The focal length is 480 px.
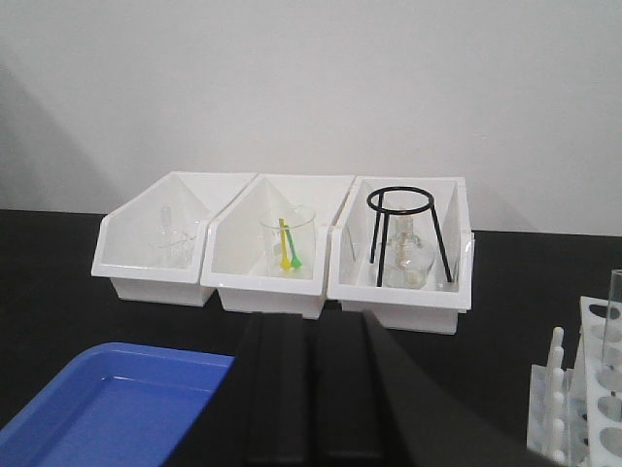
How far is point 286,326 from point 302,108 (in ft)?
2.233

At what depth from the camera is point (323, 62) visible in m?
0.719

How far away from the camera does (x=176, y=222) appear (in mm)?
774

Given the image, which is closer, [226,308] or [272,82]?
[226,308]

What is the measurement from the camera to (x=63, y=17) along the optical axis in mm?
797

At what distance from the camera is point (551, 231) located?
739mm

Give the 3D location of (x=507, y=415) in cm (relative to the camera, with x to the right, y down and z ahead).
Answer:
(18.2, 17.9, 44.2)

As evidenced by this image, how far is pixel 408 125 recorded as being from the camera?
28.60 inches

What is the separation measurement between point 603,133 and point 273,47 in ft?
1.590

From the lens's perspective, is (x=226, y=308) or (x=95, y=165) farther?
(x=95, y=165)

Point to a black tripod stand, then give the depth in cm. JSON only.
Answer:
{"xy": [441, 241], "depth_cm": 60.8}

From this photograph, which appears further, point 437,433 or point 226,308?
point 226,308

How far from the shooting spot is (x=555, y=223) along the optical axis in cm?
73.4

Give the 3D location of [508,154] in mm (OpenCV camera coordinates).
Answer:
(293, -98, 707)

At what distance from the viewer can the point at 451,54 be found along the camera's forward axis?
67.0cm

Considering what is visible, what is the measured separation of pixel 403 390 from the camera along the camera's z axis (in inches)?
3.20

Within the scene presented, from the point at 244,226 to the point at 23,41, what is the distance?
21.31 inches

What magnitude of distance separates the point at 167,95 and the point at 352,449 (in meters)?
0.814
